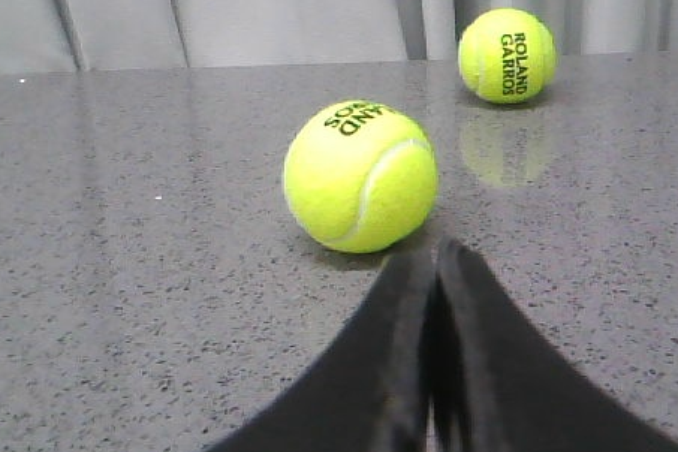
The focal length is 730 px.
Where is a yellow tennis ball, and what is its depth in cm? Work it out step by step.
Position in the image: (359, 174)
Edge pixels: (296, 218), (423, 133)
Size in pixels = sqrt((423 - 296)**2 + (218 - 133)**2) = 153 px
Physical size ~ 6.6 cm
Depth = focal length * physical size / size in pixels = 730 * 6.6 / 153 = 31.5 cm
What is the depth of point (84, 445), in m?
0.233
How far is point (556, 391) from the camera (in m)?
0.076
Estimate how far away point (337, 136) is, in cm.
31.0
